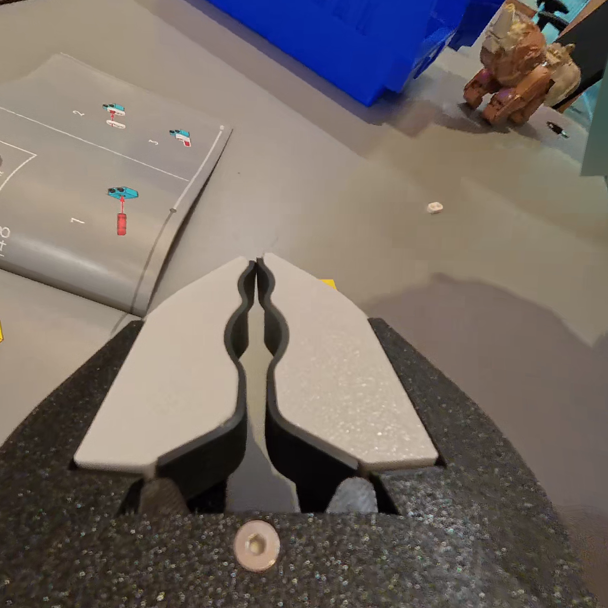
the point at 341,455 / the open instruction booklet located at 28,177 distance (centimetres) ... 16.5
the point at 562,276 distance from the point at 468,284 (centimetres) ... 11.4
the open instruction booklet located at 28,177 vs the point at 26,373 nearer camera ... point at 26,373
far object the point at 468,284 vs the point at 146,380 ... point at 468,284
